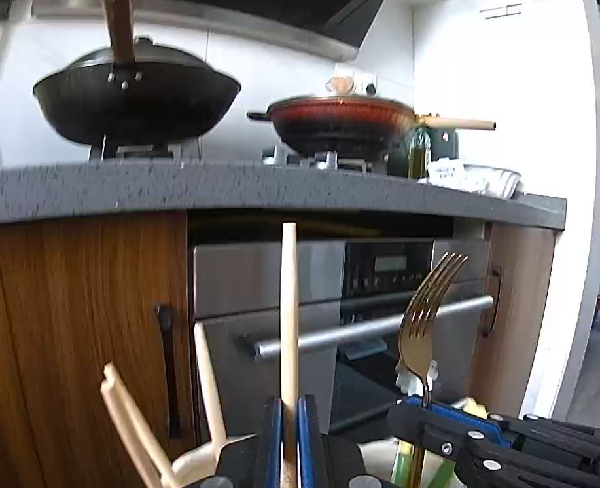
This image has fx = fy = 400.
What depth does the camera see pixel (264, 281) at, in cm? approx. 44.9 cm
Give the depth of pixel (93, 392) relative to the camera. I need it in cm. approx. 34.1 cm
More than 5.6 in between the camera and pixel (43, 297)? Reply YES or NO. YES
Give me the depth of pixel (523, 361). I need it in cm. approx. 99.2 cm
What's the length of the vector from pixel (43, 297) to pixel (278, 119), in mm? approx. 645 mm
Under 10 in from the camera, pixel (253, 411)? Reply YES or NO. NO
